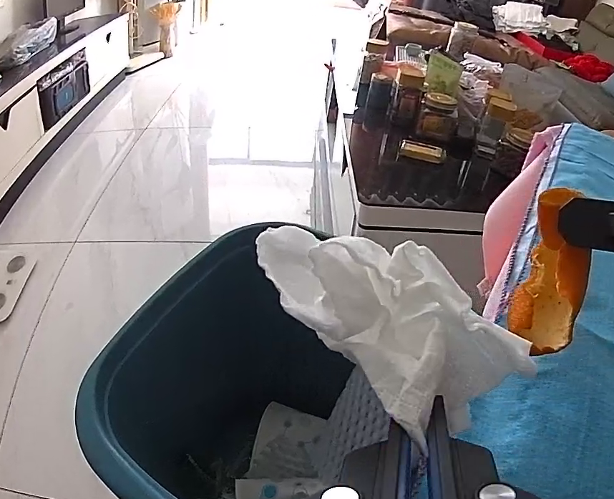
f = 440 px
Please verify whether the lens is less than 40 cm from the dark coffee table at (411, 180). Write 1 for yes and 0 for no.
0

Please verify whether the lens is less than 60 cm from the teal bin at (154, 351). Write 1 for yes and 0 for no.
1

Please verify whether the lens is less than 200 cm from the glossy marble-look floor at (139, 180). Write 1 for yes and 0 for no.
1

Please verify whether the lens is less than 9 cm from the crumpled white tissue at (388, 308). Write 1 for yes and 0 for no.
0

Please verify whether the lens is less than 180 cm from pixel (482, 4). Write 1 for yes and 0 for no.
0

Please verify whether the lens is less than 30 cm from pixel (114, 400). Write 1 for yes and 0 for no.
1

